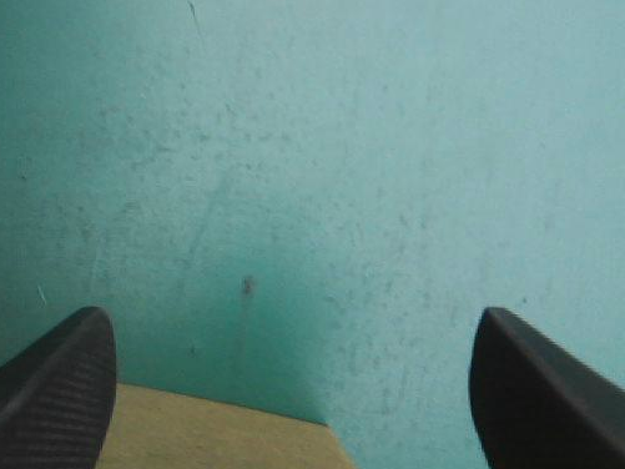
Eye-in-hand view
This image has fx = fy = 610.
How far apart, point to point, are the spot at x=39, y=201 and the spot at x=155, y=116 in cm?
Answer:
6.7
What's the distance to the spot at x=564, y=256 from the camera position in cm?
Answer:
30.9
The spot at x=569, y=140 is how far from the camera in cm?
Answer:
31.3
Where along the depth axis is the spot at x=525, y=256, counting from the camera in cm?
Answer:
30.7
Tell me the distance between the spot at x=569, y=140 and the spot at x=525, y=256. (Unit: cm)
Answer:
6.3
Guess how far the spot at x=39, y=201 is from the lens. (Unit: cm)
Answer:
28.5
Depth reading at the spot at x=155, y=116 in cm?
Answer:
29.3
What is the distance between the camera and the spot at x=428, y=358 in cm?
Answer:
29.9
